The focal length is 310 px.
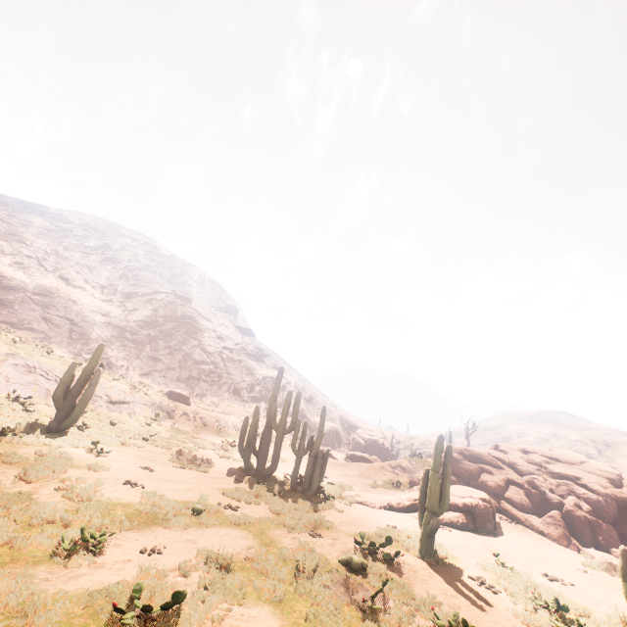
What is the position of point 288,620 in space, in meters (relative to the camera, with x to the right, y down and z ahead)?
(-0.40, 4.96, 5.06)

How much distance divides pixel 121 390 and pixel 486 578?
25.2 meters

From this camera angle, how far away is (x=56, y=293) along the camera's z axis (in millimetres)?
46250

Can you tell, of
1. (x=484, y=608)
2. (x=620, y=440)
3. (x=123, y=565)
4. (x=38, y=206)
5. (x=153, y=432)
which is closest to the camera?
(x=123, y=565)

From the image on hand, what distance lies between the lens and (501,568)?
959 cm

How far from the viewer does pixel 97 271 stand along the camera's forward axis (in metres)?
64.8

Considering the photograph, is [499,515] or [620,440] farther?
[620,440]

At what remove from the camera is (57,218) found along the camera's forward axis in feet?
243

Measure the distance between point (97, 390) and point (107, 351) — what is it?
21.1 m

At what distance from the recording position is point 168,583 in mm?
5316

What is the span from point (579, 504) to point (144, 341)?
49787 mm

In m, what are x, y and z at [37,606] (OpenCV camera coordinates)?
(-3.51, 3.74, 3.99)

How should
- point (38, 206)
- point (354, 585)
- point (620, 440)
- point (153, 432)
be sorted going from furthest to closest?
point (38, 206) → point (620, 440) → point (153, 432) → point (354, 585)

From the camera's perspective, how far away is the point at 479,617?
21.8 ft

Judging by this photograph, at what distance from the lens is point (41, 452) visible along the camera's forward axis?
9445 mm

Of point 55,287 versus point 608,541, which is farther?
point 55,287

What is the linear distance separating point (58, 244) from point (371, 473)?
74.2 meters

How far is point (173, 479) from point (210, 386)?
34.2 metres

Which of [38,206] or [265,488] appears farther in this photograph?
[38,206]

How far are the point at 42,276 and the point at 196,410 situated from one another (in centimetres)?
4184

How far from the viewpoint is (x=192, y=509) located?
8.34 m

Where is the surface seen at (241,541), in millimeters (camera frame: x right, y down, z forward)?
(-1690, 5347, 7359)

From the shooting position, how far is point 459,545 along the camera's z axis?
37.6 ft
